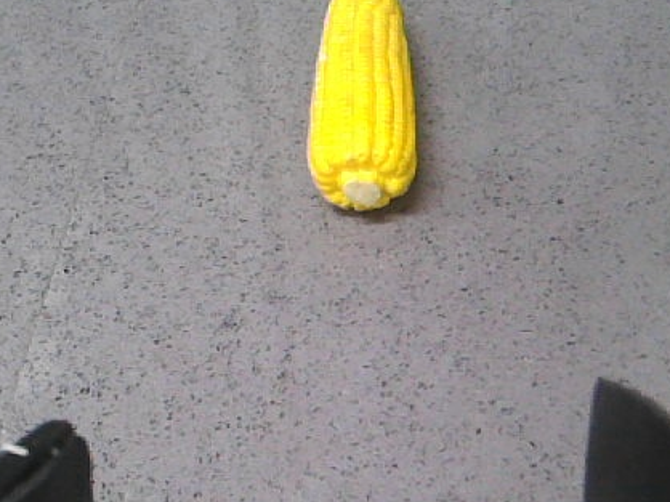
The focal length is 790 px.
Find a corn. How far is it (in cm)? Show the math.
Position in the image: (363, 161)
Endpoints: (314, 89), (411, 89)
Apparent span = 411 - 314 = 97 px
Physical span ≈ 4.7 cm
Depth = focal length × physical span / apparent span = 790 × 4.7 / 97 = 38.3 cm
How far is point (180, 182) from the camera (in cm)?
39.6
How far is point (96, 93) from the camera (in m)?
0.44
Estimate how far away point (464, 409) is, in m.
0.31
